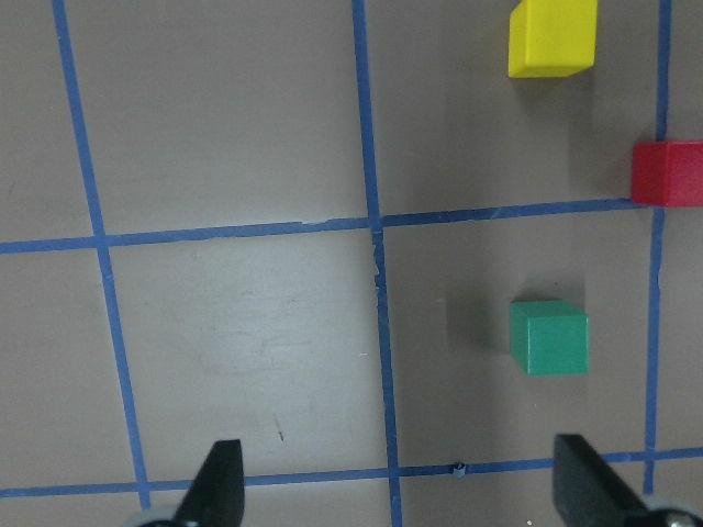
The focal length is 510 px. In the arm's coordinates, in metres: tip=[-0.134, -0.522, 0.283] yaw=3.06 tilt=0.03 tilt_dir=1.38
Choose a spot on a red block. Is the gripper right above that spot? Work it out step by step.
Red block: pixel (667, 167)
Going straight down, the gripper lands at: (372, 283)
Offset right in the image ≈ 0.221 m
Offset up in the image ≈ 0.093 m
Image right, in the arm's axes = (cos(yaw), sin(yaw)) = (cos(3.06), sin(3.06)) = (-0.997, 0.082)
Image up, in the arm's axes = (-sin(yaw), cos(yaw)) = (-0.082, -0.997)
Move = offset right * image right + offset up * image up = 0.221 * (-0.997, 0.082) + 0.093 * (-0.082, -0.997) = (-0.228, -0.075) m
Target = tip + move = (-0.134, -0.522) + (-0.228, -0.075) = (-0.362, -0.597) m
Length of the move = sqrt((-0.228)^2 + (-0.075)^2) = 0.240 m
Lined up (within 0.02 m)? 0.240 >= 0.02, so no
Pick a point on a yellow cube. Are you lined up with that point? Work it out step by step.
Yellow cube: pixel (553, 32)
Going straight down, the gripper lands at: (372, 283)
Offset right in the image ≈ 0.131 m
Offset up in the image ≈ 0.189 m
Image right, in the arm's axes = (cos(yaw), sin(yaw)) = (cos(3.06), sin(3.06)) = (-0.997, 0.082)
Image up, in the arm's axes = (-sin(yaw), cos(yaw)) = (-0.082, -0.997)
Move = offset right * image right + offset up * image up = 0.131 * (-0.997, 0.082) + 0.189 * (-0.082, -0.997) = (-0.146, -0.178) m
Target = tip + move = (-0.134, -0.522) + (-0.146, -0.178) = (-0.280, -0.700) m
Length of the move = sqrt((-0.146)^2 + (-0.178)^2) = 0.230 m
Lined up (within 0.02 m)? 0.230 >= 0.02, so no
